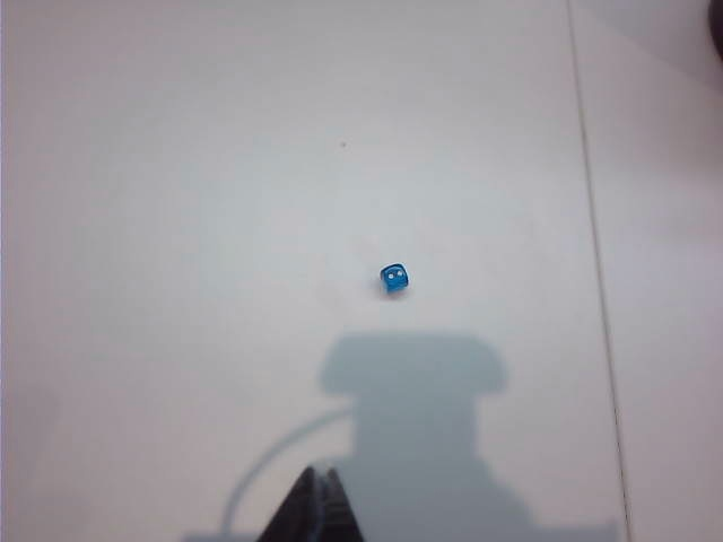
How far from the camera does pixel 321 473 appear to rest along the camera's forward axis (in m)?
0.09

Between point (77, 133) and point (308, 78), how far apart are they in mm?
136

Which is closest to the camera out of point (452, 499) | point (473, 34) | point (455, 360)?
point (452, 499)

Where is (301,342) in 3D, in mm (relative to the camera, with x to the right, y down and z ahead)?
(-33, 37, 256)

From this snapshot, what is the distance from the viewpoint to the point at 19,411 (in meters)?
0.24

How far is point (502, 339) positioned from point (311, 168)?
0.14m

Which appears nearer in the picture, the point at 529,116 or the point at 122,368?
the point at 122,368

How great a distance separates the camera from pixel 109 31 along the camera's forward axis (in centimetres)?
31.8

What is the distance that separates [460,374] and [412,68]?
18.9 centimetres

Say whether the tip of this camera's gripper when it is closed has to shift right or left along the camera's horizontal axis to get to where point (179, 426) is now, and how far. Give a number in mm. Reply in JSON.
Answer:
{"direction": "left", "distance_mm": 79}

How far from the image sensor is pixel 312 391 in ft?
0.81

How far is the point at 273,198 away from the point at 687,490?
0.822 feet

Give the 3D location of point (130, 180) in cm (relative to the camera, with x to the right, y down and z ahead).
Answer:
(-13.0, -4.9, 28.3)

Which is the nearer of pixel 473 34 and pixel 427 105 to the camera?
pixel 427 105

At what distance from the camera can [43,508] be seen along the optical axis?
0.23 m

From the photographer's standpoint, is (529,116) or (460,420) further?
(529,116)

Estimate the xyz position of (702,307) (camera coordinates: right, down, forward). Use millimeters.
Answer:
(177, 20, 273)

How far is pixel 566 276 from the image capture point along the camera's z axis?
0.904ft

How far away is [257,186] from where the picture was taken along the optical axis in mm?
285

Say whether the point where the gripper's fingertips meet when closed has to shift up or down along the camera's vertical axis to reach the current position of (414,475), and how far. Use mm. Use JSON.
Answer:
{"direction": "down", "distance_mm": 58}

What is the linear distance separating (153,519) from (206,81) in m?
0.24

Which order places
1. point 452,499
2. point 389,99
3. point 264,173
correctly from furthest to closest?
1. point 389,99
2. point 264,173
3. point 452,499

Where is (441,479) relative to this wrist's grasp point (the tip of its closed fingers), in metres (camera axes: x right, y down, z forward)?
(0.043, 0.059, 0.141)

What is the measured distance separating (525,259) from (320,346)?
0.393ft

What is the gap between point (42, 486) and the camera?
0.23m

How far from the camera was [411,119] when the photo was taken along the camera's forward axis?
1.004 ft

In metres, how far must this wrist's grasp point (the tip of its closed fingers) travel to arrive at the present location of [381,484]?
0.15
